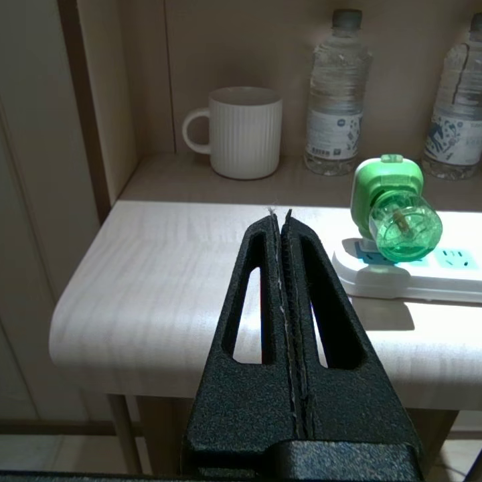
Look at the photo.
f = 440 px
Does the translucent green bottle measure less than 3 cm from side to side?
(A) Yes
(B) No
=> (B)
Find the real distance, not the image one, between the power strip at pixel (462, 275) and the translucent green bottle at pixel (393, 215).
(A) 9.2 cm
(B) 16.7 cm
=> (A)
